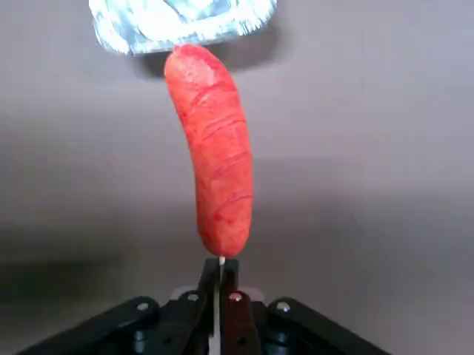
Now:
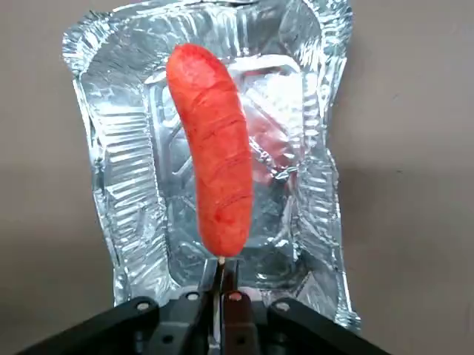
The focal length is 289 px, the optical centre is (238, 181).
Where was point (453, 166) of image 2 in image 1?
out of view
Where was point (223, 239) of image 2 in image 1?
moved
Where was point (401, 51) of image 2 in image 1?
out of view
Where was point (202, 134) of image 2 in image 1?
moved
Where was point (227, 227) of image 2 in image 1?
moved
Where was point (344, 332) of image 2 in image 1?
on the gripper
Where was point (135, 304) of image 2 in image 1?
on the gripper
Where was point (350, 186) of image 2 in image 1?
out of view
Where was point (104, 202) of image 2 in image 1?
out of view
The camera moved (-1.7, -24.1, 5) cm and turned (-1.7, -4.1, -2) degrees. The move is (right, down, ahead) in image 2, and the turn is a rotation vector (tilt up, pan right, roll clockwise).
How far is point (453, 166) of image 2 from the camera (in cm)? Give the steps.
In image 1: out of view, so can't triangulate
Estimated depth ≈ 19.7 cm
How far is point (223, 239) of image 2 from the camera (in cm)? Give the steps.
In image 1: it moved, so can't triangulate
Estimated depth ≈ 12.7 cm
